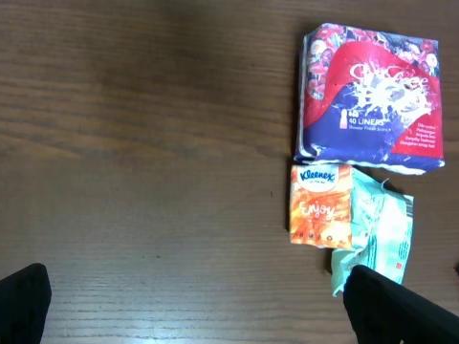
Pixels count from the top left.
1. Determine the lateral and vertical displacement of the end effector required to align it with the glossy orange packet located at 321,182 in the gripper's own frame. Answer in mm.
The alignment correction needed for the glossy orange packet located at 321,182 in the gripper frame is 114 mm right and 59 mm down.
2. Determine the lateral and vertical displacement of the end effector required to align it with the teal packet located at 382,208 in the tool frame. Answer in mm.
To center the teal packet located at 382,208 on the tool axis, the gripper moves 174 mm right and 83 mm down.
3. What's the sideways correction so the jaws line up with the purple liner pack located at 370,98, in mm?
150 mm right.
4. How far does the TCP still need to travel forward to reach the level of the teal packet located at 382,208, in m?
0.172 m or so.
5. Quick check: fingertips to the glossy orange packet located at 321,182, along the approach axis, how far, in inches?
The glossy orange packet located at 321,182 is 7.0 in ahead.
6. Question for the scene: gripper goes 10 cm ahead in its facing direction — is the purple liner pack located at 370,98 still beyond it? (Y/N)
Y
